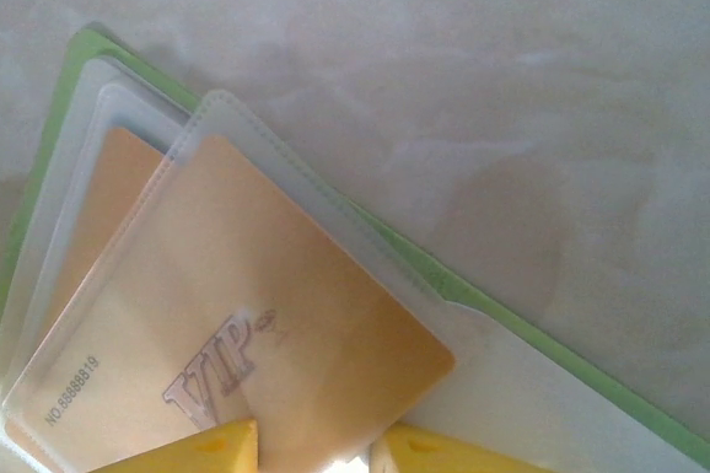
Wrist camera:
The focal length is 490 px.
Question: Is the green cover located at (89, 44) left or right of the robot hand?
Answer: Left.

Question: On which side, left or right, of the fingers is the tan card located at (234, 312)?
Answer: Left.

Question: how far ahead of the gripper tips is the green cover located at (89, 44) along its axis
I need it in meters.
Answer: About 0.034 meters.

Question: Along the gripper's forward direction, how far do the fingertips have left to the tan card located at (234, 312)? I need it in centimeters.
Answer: About 0.6 centimeters.

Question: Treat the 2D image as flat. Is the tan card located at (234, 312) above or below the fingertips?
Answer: Above.

